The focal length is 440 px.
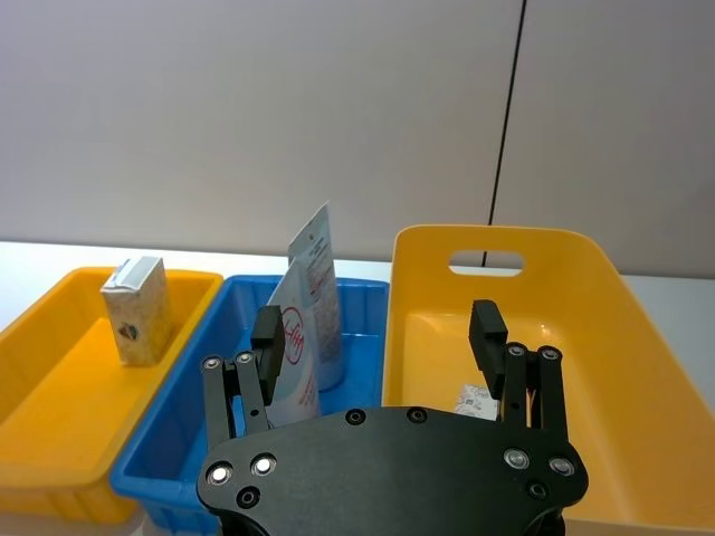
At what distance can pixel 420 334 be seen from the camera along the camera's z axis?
45.4 cm

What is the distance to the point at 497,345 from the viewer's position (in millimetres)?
165

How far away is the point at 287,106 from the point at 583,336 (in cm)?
39.9

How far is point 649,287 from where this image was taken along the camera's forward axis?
21.70 inches

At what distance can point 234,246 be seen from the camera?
63.0 centimetres

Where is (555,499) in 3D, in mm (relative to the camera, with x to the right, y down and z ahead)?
(42, 50, 93)

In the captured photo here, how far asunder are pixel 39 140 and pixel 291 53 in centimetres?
35.9

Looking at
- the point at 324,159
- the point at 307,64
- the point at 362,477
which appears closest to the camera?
the point at 362,477

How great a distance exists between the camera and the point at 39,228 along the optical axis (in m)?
0.65

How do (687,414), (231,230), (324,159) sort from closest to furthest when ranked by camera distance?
(687,414) → (324,159) → (231,230)

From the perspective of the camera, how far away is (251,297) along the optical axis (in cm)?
46.4

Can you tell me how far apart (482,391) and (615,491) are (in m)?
0.12

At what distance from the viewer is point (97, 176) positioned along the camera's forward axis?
0.59 meters

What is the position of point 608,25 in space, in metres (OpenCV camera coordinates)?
(0.247, -0.239, 0.431)

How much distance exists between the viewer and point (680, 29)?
0.43m

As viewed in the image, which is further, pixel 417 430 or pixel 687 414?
pixel 687 414

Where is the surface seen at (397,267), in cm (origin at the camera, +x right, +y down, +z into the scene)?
(3.5, 0.1, 41.0)

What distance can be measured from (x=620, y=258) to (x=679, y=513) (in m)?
0.39

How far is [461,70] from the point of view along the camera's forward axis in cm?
46.8

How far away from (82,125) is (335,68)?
33.3 centimetres

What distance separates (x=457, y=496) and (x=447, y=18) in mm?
465

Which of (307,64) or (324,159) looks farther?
(324,159)

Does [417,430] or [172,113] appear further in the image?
[172,113]
